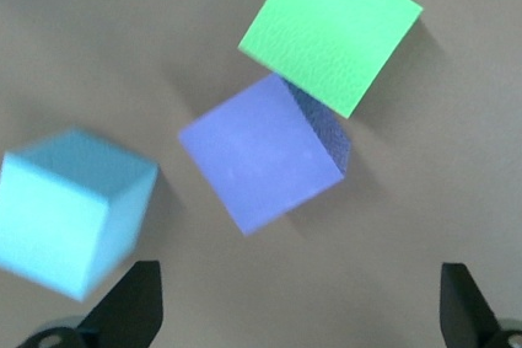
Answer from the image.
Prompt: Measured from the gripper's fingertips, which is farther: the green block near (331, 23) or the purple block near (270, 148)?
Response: green block

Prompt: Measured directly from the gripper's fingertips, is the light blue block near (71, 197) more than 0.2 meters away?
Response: No

